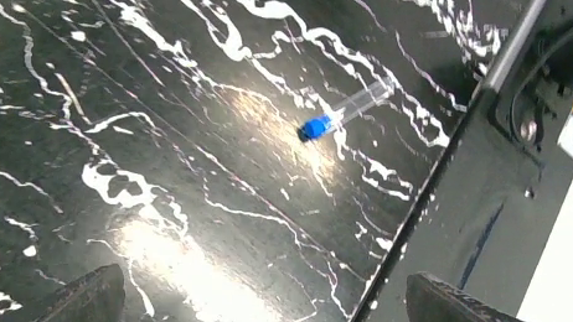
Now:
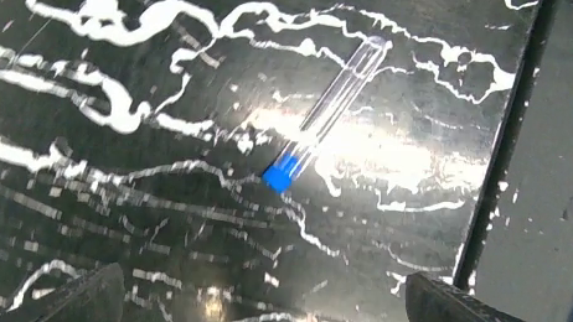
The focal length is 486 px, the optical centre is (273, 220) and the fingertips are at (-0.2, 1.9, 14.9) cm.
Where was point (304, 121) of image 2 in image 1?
[336, 106]
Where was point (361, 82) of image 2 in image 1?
[373, 102]
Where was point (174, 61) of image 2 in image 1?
[275, 36]
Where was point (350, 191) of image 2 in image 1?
[349, 160]
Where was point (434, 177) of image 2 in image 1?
[397, 175]
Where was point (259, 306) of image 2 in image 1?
[271, 208]
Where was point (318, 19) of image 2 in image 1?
[360, 57]
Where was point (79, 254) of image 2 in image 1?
[162, 117]
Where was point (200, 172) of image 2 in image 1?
[266, 105]
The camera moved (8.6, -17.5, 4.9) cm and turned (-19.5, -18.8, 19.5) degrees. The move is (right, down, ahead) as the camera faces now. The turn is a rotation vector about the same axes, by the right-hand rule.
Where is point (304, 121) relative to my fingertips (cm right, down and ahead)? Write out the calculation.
Same point in image 1: (336, 106)
Lens distortion: small
With the camera's turn undone = (336, 106) rotated by (19.5, 18.8, -19.5) degrees = (448, -165)
Parallax in y = -165 − 121 = -286 px
Pixels from centre = -165 − 220 = -385 px
Depth = (focal length × move down − pixels from centre × move ahead) / parallax = (486 × (-17.5) − (-385) × 4.9) / (-286) = (-8505 − (-1886.5)) / (-286) = -6618.5 / (-286) = 23.1 cm
Right of the camera = (x − centre x) × depth / focal length = (304 − 273) × 23.1 / 486 = 1.5 cm
Down from the camera = (y − centre y) × depth / focal length = (121 − 220) × 23.1 / 486 = -4.7 cm
From the fingertips = (right, down, depth) − fingertips = (1.5, -4.7, 23.1) − (-0.2, 1.9, 14.9) = (1.7, -6.6, 8.2) cm
Between the fingers? no
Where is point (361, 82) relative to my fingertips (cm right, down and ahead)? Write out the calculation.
Same point in image 1: (373, 102)
Lens distortion: small
With the camera's turn undone = (373, 102) rotated by (19.5, 18.8, -19.5) degrees = (497, -198)
Parallax in y = -198 − 82 = -280 px
Pixels from centre = -198 − 220 = -418 px
Depth = (focal length × move down − pixels from centre × move ahead) / parallax = (486 × (-17.5) − (-418) × 4.9) / (-280) = (-8505 − (-2048.2)) / (-280) = -6456.8 / (-280) = 23.1 cm
Right of the camera = (x − centre x) × depth / focal length = (361 − 273) × 23.1 / 486 = 4.2 cm
Down from the camera = (y − centre y) × depth / focal length = (82 − 220) × 23.1 / 486 = -6.6 cm
From the fingertips = (right, down, depth) − fingertips = (4.2, -6.6, 23.1) − (-0.2, 1.9, 14.9) = (4.4, -8.5, 8.2) cm
Between the fingers? no
